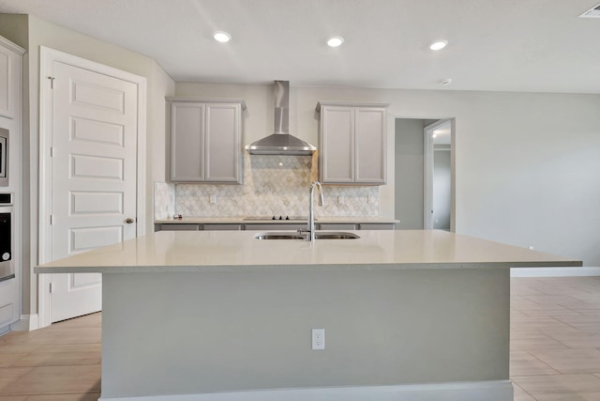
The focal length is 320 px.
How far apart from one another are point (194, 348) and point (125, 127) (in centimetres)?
258

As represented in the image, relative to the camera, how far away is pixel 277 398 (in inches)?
64.6

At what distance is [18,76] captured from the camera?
2672 millimetres

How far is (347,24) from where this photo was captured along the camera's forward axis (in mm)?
2834

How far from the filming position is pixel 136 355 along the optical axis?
1.60 metres

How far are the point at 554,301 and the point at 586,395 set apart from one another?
6.46 feet

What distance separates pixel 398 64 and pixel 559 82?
2.35 metres

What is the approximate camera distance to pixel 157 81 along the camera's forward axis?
370 cm

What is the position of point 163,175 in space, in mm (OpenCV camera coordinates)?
(-1664, -309, 3898)

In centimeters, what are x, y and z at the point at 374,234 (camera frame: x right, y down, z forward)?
(55, 25, 234)

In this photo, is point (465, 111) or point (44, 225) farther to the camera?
point (465, 111)

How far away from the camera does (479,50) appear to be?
3.29 m

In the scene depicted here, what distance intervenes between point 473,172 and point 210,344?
4.29 meters

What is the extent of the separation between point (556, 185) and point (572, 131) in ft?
2.69

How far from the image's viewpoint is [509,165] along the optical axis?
460 centimetres

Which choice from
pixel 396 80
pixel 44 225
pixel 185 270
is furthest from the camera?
pixel 396 80

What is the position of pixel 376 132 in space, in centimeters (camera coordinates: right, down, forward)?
(97, -86, 407)

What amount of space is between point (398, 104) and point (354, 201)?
148 cm

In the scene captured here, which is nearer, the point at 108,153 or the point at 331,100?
the point at 108,153

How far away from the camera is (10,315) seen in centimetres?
260

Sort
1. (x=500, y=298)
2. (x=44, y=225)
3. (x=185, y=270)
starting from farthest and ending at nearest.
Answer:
(x=44, y=225)
(x=500, y=298)
(x=185, y=270)

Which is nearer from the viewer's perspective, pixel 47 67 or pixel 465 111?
pixel 47 67

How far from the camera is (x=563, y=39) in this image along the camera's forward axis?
122 inches
